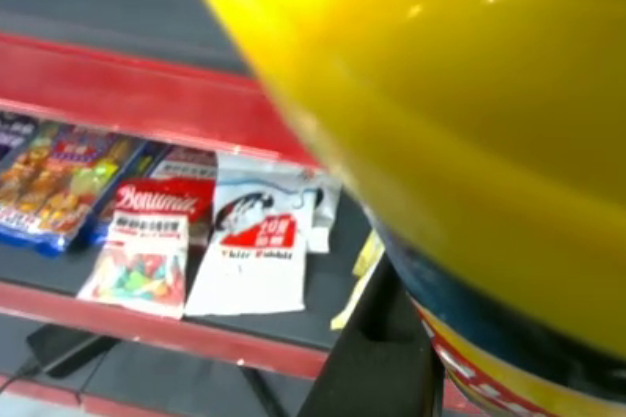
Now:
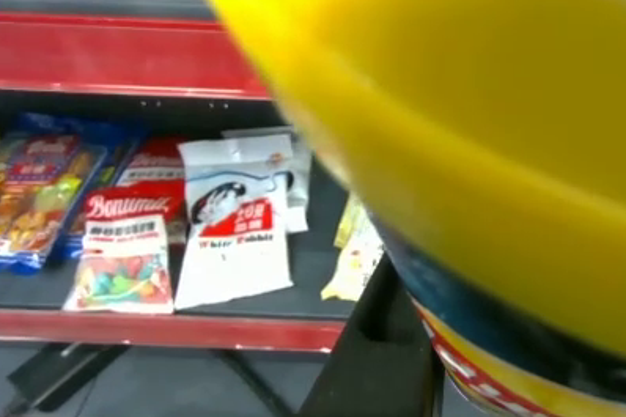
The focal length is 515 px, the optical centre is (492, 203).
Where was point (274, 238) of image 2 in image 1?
[293, 257]
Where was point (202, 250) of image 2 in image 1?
[220, 259]
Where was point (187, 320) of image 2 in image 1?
[194, 328]
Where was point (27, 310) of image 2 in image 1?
[45, 292]
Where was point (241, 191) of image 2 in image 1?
[268, 203]
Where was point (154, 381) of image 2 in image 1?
[161, 366]
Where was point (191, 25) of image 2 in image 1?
[216, 76]
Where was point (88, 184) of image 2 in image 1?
[124, 172]
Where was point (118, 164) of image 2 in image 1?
[156, 154]
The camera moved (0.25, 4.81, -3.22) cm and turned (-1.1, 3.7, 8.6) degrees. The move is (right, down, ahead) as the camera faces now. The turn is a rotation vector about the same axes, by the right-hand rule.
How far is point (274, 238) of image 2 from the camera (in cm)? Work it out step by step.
Same point in image 1: (293, 257)
Lens distortion: small
Corrected for the turn = (293, 257) rotated by (1.1, -3.7, -8.6) degrees = (264, 281)
Parallax in y = 281 - 238 = 43 px
Pixels from centre = 281 - 203 = 78 px
Depth = (focal length * move down - pixels from centre * move ahead) / parallax = (515 * 4.81 - 78 * (-3.22)) / 43 = (2477.15 - (-251.16)) / 43 = 2728.31 / 43 = 63.4 cm
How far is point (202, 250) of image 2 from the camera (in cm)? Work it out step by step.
Same point in image 1: (220, 259)
Lens distortion: small
Corrected for the turn = (220, 259) rotated by (1.1, -3.7, -8.6) degrees = (188, 295)
Parallax in y = 295 - 250 = 45 px
Pixels from centre = 295 - 203 = 92 px
Depth = (focal length * move down - pixels from centre * move ahead) / parallax = (515 * 4.81 - 92 * (-3.22)) / 45 = (2477.15 - (-296.24)) / 45 = 2773.39 / 45 = 61.6 cm
